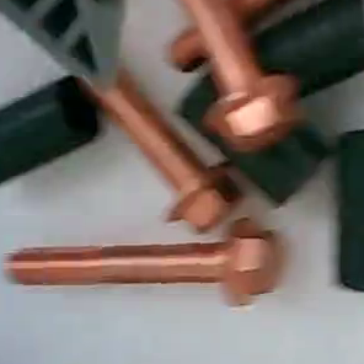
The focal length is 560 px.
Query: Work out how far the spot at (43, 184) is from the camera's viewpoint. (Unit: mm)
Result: 247 mm
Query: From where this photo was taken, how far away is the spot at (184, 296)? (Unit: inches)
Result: 10.2 in
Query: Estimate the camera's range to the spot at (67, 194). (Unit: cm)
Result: 24.9 cm
